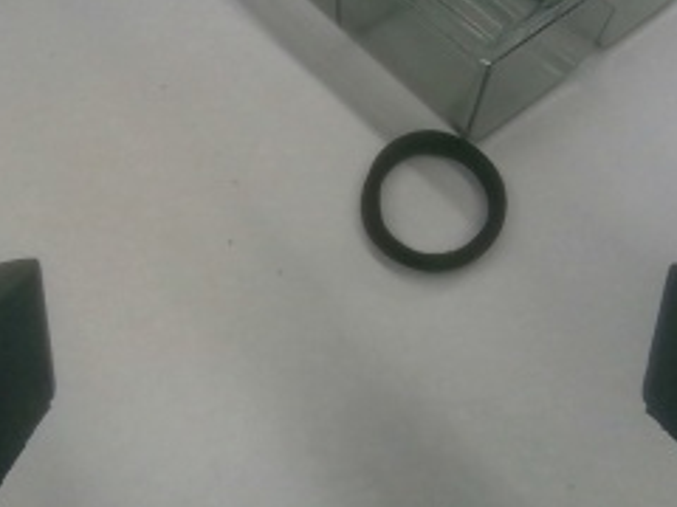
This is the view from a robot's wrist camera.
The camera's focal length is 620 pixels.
> How far away from the viewer does the surface at (495, 336) sit? Roughly is fine. Answer in a sentence.
Looking through the camera, the surface at (495, 336) is about 7 in away.
> Estimate the distance between the camera and the surface at (334, 468). Roughly is fine. Answer in a sentence.
From where the picture was taken, the surface at (334, 468) is about 6 in away.
> Let me know the depth of the surface at (210, 18). Roughly is fine. Answer in a sentence.
The surface at (210, 18) appears at a camera distance of 9 in.
> how far is it the surface at (339, 195) to the surface at (210, 18)
Roughly is fine. Answer in a sentence.
The segment joining the surface at (339, 195) and the surface at (210, 18) has a length of 4 in.
> Would you say the surface at (339, 195) lies more than 9.7 in from where the camera is?
No.
